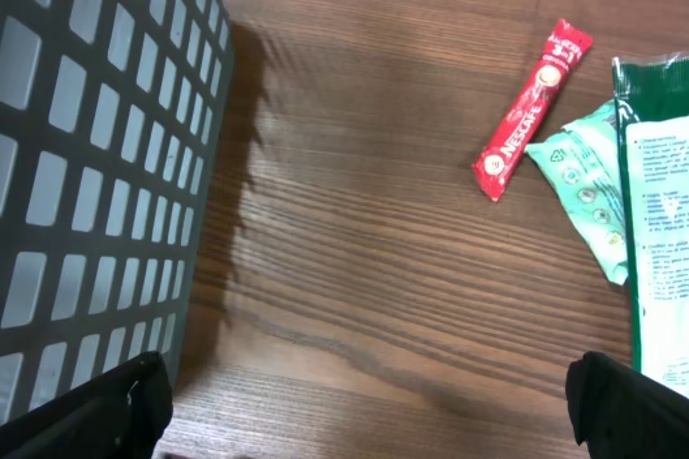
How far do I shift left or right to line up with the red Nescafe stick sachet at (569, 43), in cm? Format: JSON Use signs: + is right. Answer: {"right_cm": 15.5}
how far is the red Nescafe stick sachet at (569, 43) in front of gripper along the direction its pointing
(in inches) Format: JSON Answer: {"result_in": 11.5}
